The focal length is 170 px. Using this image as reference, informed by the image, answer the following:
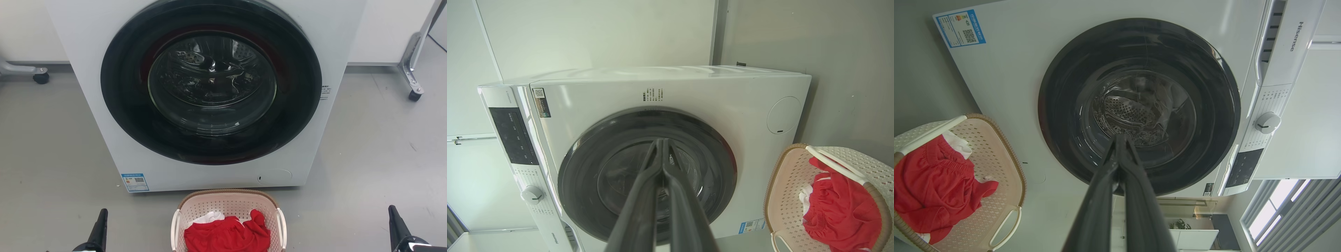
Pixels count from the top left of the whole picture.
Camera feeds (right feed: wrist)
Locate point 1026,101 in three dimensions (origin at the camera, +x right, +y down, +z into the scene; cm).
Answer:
(-24.3, -8.6, 44.0)

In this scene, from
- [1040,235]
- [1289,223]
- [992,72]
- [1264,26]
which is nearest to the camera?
[1264,26]

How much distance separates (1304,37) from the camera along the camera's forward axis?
32.1cm

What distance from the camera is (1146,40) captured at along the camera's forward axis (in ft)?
1.056

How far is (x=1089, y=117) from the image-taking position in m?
0.467

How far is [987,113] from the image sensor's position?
47.5cm

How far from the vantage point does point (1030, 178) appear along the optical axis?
2.008 ft

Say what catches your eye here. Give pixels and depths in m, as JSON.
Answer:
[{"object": "basket", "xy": [993, 146], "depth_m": 0.424}]

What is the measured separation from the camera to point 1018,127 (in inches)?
19.29

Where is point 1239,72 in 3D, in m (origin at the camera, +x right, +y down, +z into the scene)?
(0.257, -0.131, 0.354)

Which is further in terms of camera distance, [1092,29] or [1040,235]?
[1040,235]

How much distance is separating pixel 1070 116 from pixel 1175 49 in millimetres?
284

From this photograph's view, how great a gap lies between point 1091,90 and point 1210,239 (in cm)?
345.4

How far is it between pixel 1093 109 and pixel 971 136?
30.8 cm

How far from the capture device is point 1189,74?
0.354 metres

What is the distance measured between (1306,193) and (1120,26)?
2.714m

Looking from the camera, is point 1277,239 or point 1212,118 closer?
point 1212,118

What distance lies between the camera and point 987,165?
0.449m
